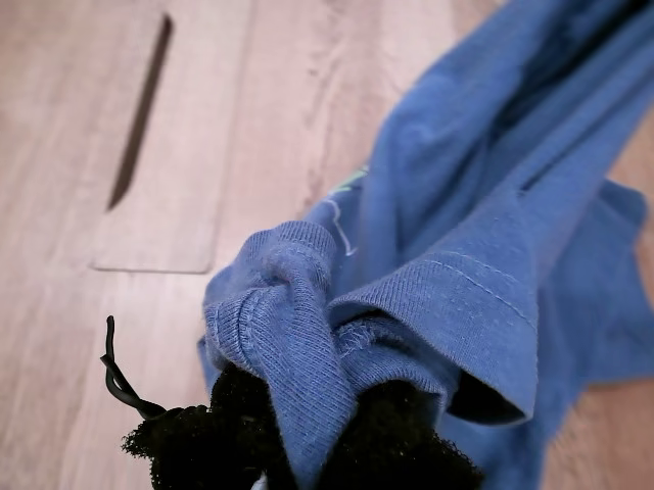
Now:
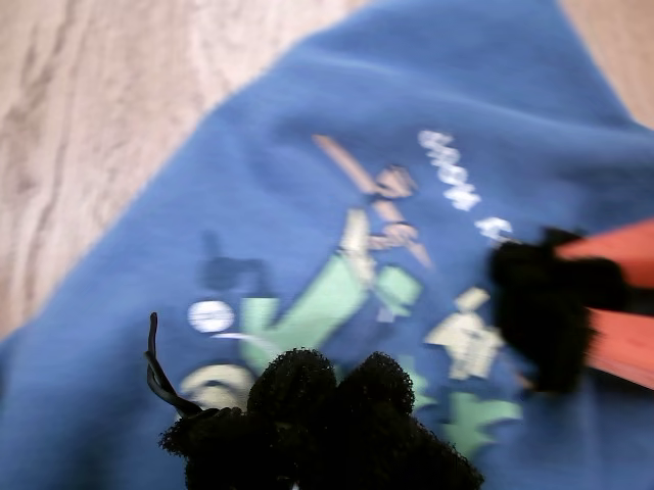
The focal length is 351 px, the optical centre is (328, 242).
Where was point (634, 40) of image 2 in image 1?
out of view
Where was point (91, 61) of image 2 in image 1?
[336, 176]
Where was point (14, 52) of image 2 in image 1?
[301, 172]
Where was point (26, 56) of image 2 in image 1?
[306, 174]
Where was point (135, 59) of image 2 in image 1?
[355, 174]
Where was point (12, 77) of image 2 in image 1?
[301, 184]
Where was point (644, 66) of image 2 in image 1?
out of view
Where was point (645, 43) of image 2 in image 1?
out of view
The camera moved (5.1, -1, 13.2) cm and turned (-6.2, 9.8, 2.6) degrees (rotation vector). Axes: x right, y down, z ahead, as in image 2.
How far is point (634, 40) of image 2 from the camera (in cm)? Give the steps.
Match in image 1: out of view, so can't triangulate
Estimated depth: about 22.8 cm
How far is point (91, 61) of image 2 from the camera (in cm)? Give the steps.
Match in image 1: (336, 176)
Lens distortion: small
With the camera's turn undone = (336, 176) rotated by (6.2, -9.8, -2.6) degrees = (271, 136)
Shift in x = 271 - 91 = 180 px
Pixels from centre = 271 - 328 = -57 px
Depth = (focal length * move right - pixels from centre * move ahead) / shift = (351 * 5.1 - (-57) * 13.2) / 180 = (1790.1 - (-752.4)) / 180 = 2542.5 / 180 = 14.1 cm
